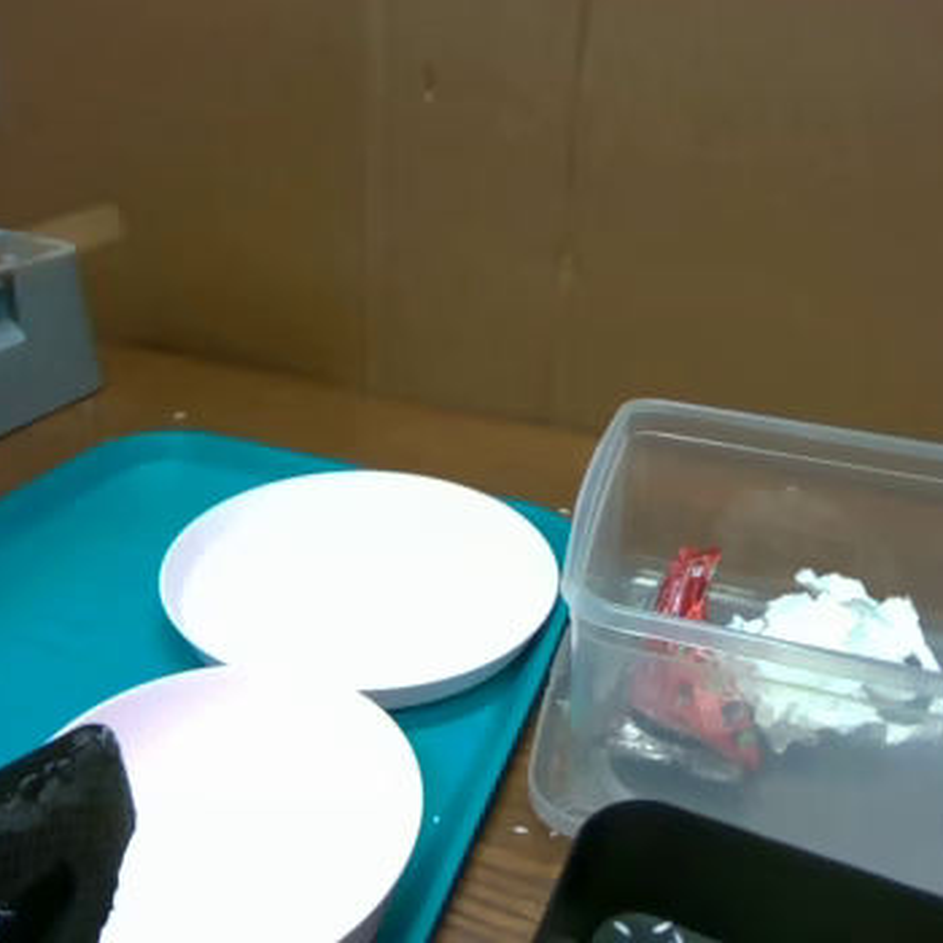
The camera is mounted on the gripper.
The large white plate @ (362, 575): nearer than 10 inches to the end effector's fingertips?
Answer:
No.
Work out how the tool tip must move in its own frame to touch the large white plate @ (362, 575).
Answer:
3.6 inches left, then 6.5 inches down, then 11.9 inches forward.
